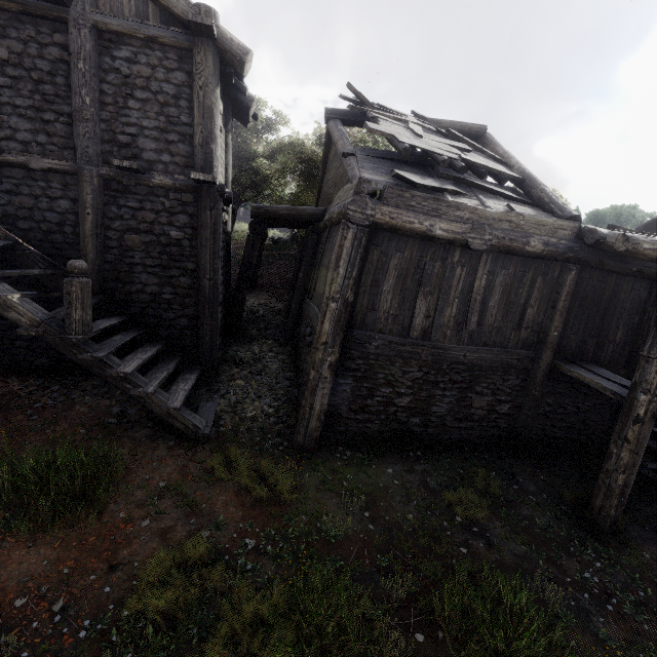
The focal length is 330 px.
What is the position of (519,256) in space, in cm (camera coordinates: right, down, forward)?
(406, -153, 696)

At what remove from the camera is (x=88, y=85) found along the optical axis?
6.78 meters

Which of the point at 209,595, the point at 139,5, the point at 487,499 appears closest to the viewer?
the point at 209,595

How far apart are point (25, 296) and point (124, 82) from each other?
194 inches

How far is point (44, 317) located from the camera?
227 inches

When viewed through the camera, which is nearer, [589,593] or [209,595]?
[209,595]

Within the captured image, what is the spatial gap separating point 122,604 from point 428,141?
381 inches

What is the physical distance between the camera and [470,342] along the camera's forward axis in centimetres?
714

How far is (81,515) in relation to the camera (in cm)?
454

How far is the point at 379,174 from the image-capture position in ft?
23.0

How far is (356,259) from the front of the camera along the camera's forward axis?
619cm

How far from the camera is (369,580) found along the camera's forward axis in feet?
14.4

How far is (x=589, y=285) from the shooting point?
7301mm

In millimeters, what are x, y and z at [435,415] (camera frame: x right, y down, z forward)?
(2408, 1947, 7375)

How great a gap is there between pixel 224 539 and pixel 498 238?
23.6ft

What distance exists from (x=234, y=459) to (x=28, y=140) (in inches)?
311

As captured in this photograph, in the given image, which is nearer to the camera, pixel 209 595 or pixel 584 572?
pixel 209 595

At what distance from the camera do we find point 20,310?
560 cm

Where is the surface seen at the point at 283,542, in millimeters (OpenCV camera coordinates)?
(-637, 3052, 4684)

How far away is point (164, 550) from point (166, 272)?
233 inches

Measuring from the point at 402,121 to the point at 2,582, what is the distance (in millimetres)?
11064

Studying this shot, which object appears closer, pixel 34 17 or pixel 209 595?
pixel 209 595

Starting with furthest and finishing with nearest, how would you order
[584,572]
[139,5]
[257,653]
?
[139,5] > [584,572] > [257,653]
